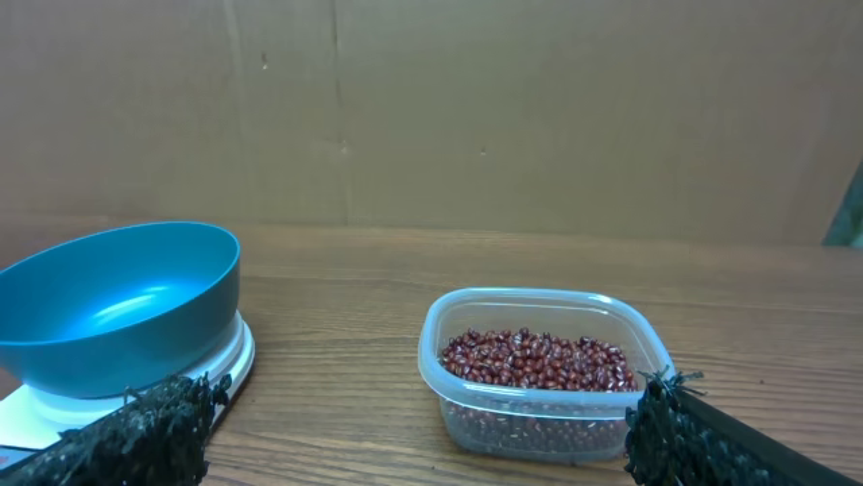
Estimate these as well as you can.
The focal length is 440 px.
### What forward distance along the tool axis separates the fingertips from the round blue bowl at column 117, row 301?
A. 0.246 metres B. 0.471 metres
A.

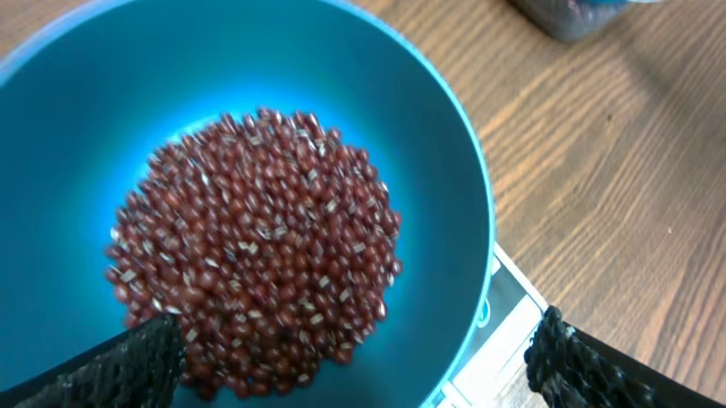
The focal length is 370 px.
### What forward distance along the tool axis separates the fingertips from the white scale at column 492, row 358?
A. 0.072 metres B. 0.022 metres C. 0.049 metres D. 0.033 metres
A.

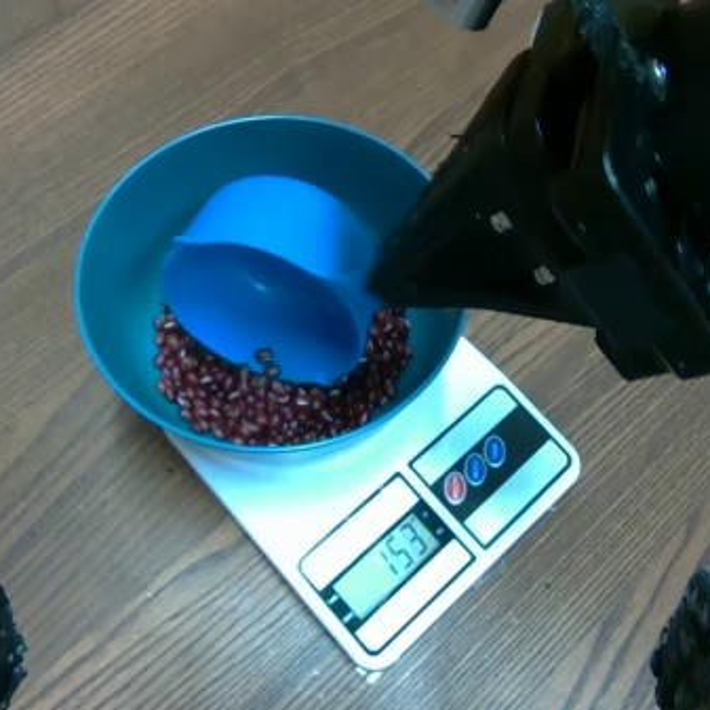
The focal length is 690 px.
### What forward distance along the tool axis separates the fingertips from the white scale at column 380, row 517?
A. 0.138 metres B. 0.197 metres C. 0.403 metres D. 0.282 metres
B.

